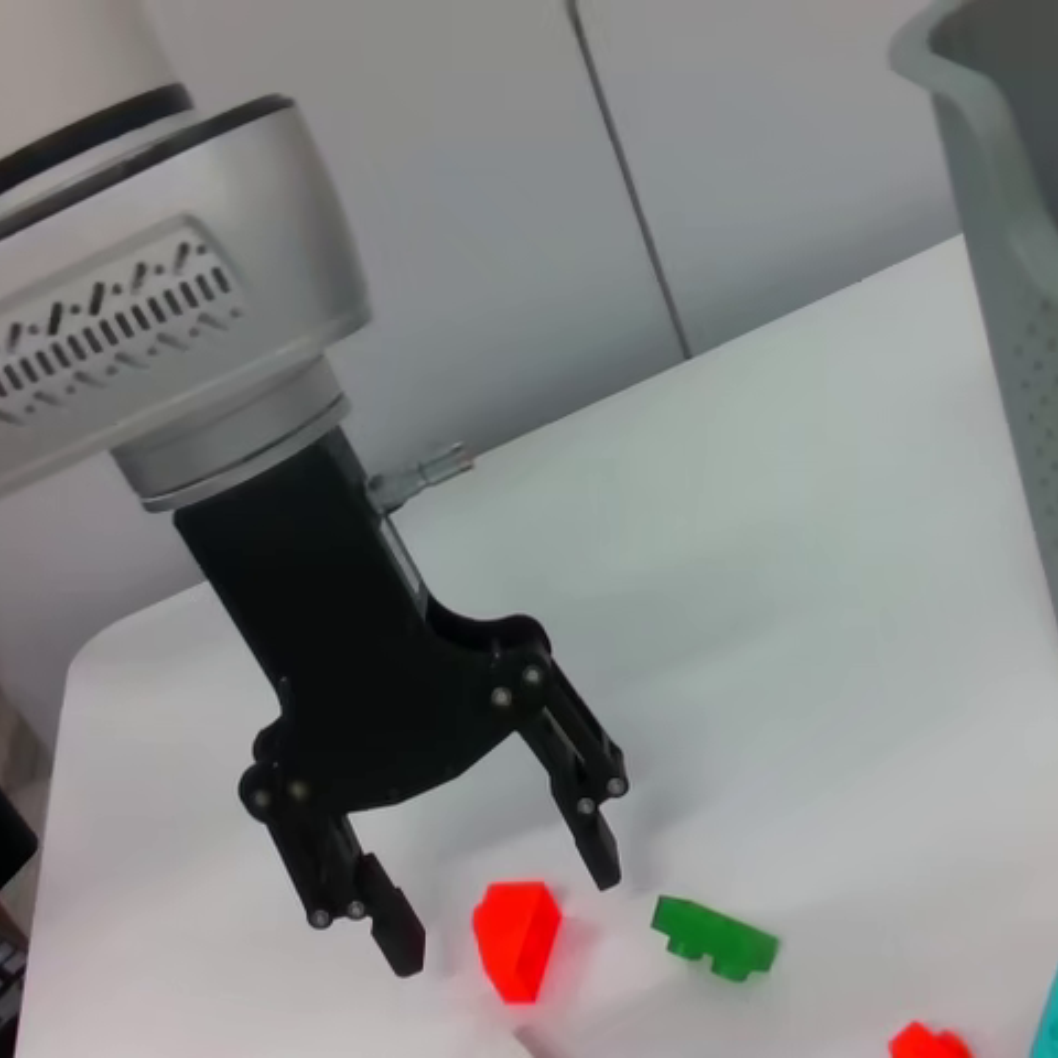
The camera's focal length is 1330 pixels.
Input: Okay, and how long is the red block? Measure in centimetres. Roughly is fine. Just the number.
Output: 3
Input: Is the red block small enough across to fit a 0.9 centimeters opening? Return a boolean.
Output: false
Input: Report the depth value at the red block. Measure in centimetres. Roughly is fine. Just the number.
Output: 38
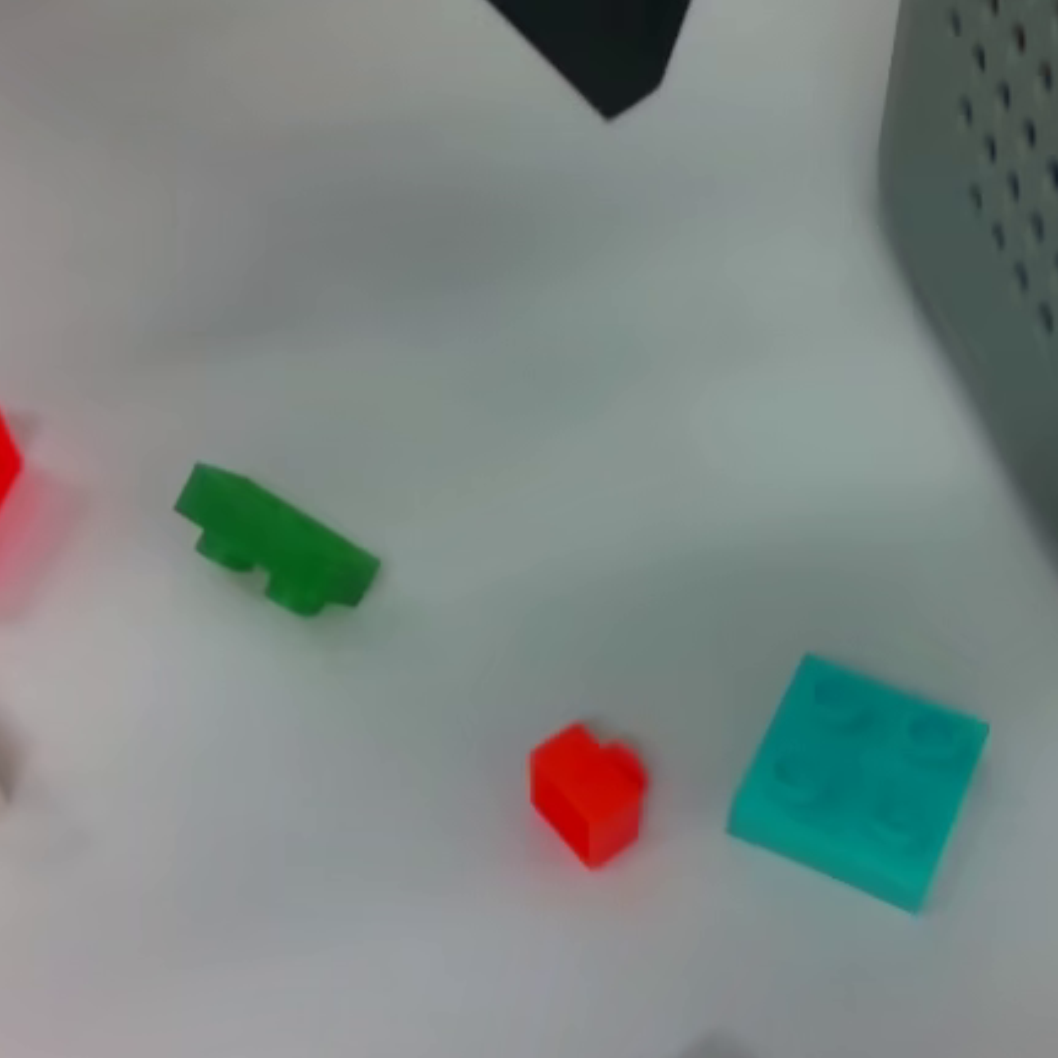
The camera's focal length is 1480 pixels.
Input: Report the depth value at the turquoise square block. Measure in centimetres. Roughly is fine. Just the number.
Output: 23
